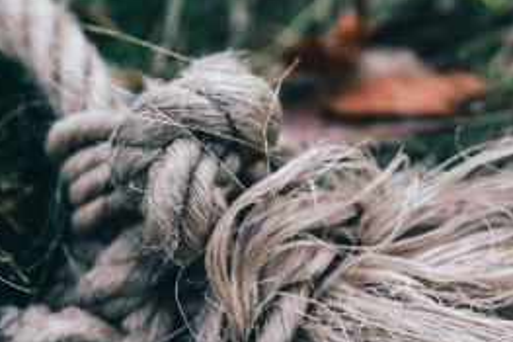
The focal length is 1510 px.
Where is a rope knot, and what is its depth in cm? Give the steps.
Position in the image: (168, 155)
Opposite edges: (73, 210), (276, 96)
Size in the image = sqrt((276 - 73)^2 + (210 - 96)^2) = 233 px
Physical size: about 7.1 cm
Distance = focal length * physical size / size in the image = 1510 * 7.1 / 233 = 46.0 cm
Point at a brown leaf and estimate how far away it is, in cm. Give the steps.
Position in the image: (408, 94)
Opposite edges: (328, 104), (484, 86)
Size in the image = sqrt((484 - 328)^2 + (104 - 86)^2) = 157 px
Physical size: about 6.4 cm
Distance = focal length * physical size / size in the image = 1510 * 6.4 / 157 = 61.6 cm
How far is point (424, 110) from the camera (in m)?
0.608
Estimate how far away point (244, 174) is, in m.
0.478
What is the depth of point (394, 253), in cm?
49.4
